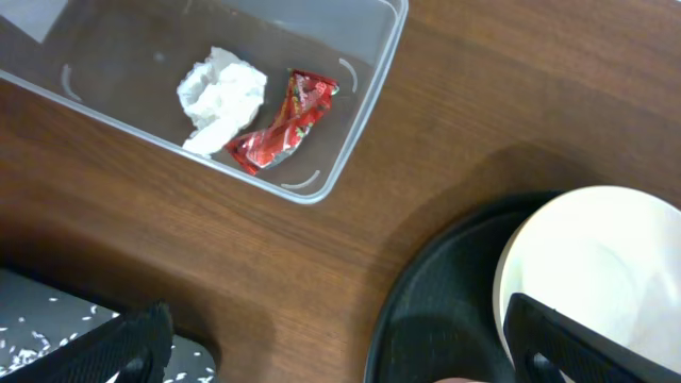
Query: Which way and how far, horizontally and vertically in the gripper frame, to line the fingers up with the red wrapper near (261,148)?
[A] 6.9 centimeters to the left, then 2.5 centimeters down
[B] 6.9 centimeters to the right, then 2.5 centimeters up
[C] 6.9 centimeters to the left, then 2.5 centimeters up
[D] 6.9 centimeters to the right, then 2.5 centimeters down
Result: [A]
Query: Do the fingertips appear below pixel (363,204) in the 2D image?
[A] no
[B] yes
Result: [B]
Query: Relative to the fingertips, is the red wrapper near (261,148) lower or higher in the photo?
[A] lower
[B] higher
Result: [B]
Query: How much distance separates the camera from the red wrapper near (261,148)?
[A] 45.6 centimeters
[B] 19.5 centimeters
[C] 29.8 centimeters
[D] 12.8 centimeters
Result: [C]
